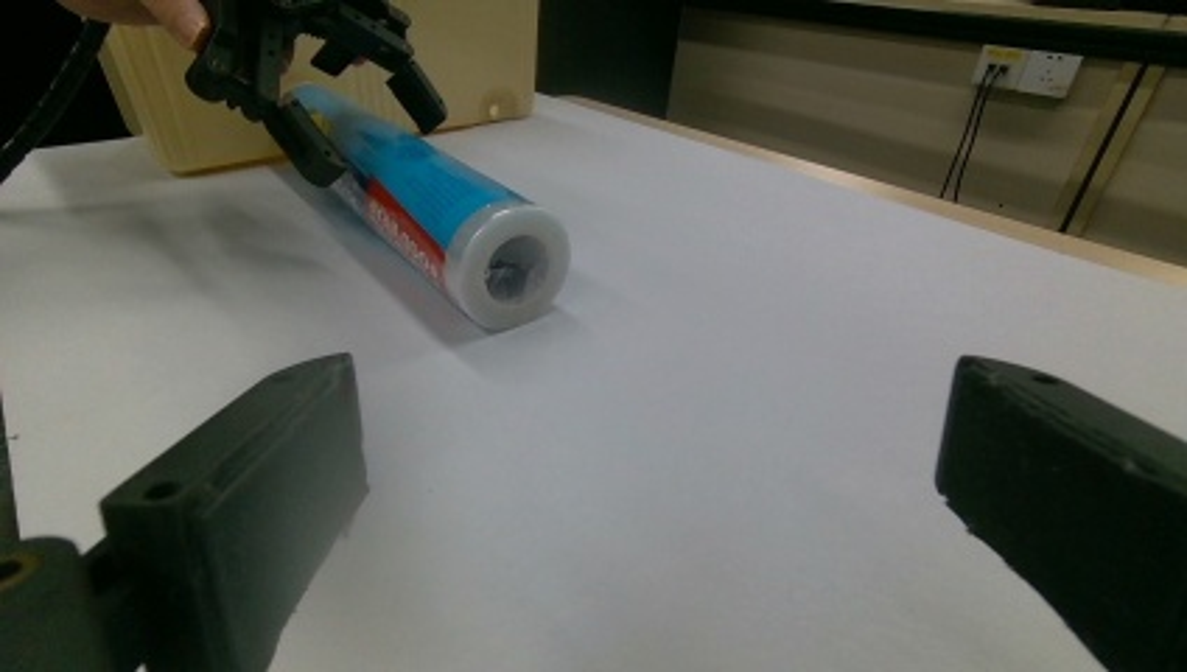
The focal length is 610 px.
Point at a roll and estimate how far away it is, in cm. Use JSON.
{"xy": [480, 239], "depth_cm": 25.3}
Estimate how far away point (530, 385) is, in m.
0.250
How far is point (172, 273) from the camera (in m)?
0.324
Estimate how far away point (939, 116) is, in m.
1.335
